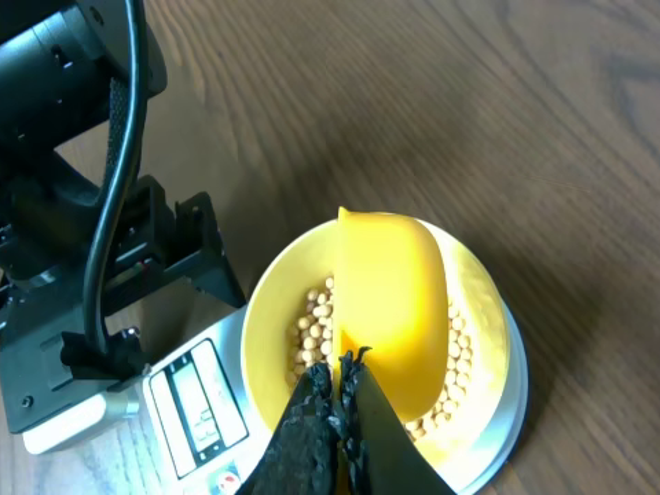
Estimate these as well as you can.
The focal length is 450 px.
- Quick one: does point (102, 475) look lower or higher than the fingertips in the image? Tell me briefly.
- In the image, point (102, 475) appears lower than the fingertips.
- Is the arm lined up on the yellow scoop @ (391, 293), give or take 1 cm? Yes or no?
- No.
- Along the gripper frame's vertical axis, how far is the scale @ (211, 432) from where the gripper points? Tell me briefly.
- You'd move 14.3 cm down.
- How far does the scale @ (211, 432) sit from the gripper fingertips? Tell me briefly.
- 20.2 cm, roughly.
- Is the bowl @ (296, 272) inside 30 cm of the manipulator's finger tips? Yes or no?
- Yes.
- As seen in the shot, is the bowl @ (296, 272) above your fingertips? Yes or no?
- Yes.
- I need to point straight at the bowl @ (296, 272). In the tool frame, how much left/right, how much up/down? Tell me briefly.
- Move 1.4 cm left and 3.9 cm down.
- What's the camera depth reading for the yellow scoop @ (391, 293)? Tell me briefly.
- Approximately 10.8 cm.
